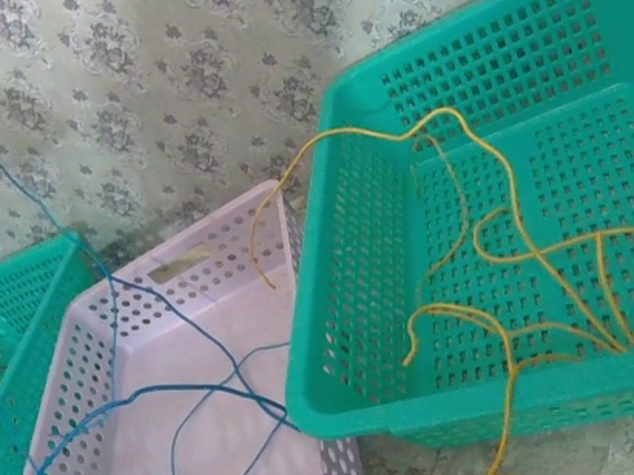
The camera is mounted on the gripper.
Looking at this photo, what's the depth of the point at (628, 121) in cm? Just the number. 46.7
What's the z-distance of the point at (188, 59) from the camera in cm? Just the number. 54.6
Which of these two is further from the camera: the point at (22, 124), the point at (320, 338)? point at (22, 124)
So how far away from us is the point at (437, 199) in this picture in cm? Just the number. 51.9
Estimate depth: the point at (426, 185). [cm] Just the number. 53.9
